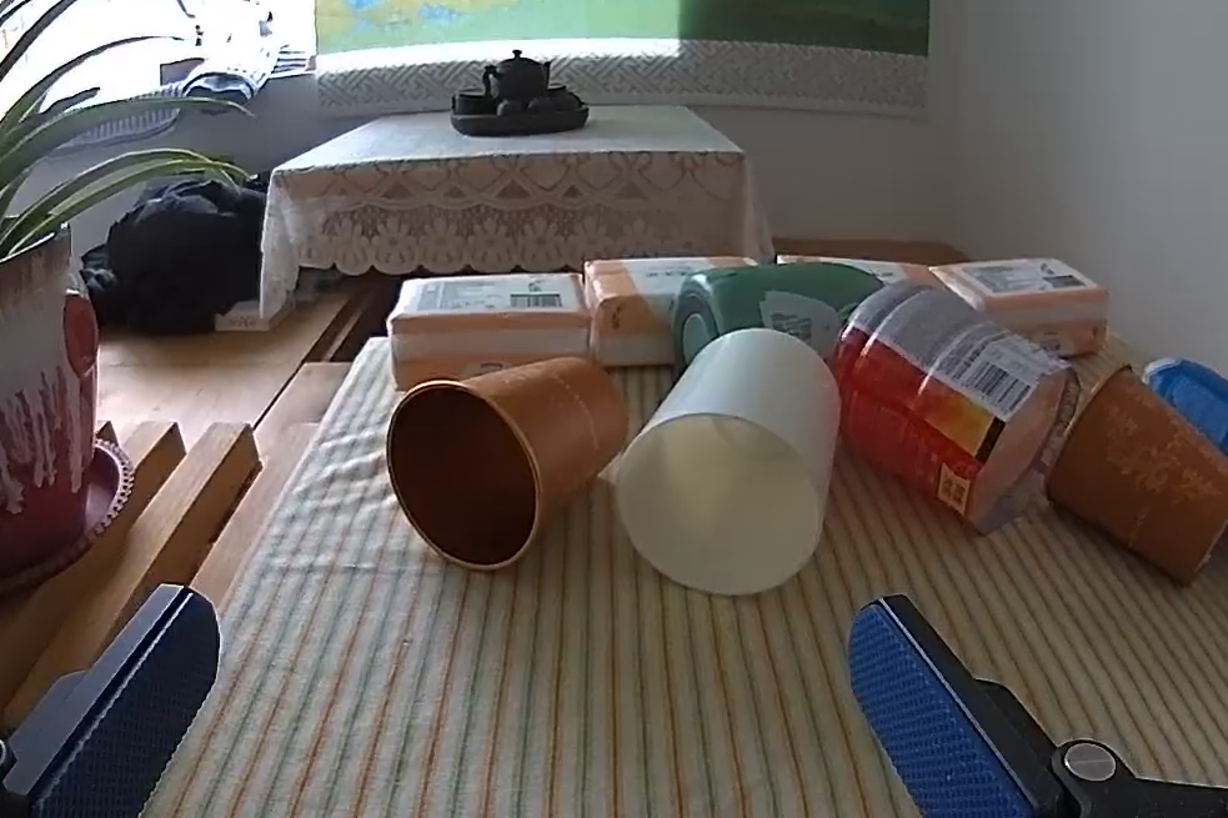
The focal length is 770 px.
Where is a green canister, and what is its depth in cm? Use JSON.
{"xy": [805, 300], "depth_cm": 35.6}
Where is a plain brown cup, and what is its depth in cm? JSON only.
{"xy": [492, 452], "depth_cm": 33.0}
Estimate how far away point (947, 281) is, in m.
0.457
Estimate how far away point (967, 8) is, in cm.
150.0
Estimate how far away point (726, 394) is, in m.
0.262
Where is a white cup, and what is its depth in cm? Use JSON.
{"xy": [721, 486], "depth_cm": 25.4}
